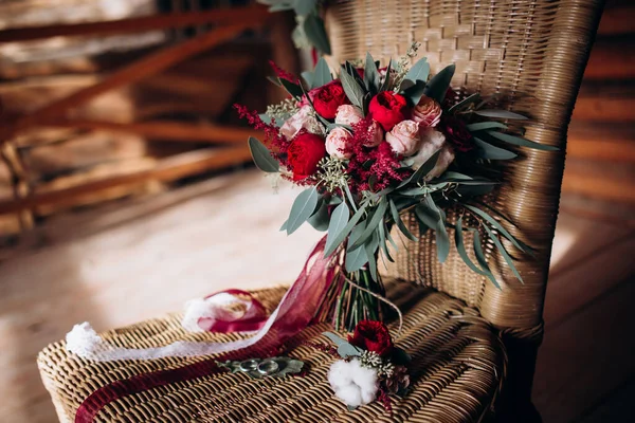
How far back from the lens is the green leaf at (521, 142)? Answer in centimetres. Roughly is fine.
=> About 89 centimetres
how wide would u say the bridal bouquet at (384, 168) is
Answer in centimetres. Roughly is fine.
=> About 40 centimetres
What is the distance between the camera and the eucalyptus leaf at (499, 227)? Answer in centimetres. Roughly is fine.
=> About 91 centimetres
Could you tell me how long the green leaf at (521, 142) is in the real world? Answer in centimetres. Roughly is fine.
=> About 9 centimetres
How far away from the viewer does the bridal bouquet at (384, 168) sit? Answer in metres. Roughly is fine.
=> About 0.83 metres
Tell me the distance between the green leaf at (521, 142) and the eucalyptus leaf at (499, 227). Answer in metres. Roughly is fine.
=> About 0.11 metres
